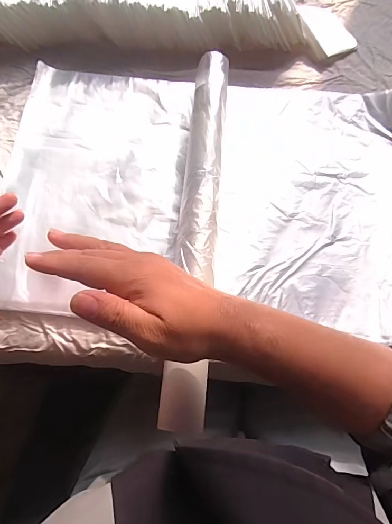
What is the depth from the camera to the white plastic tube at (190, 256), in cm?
36.1
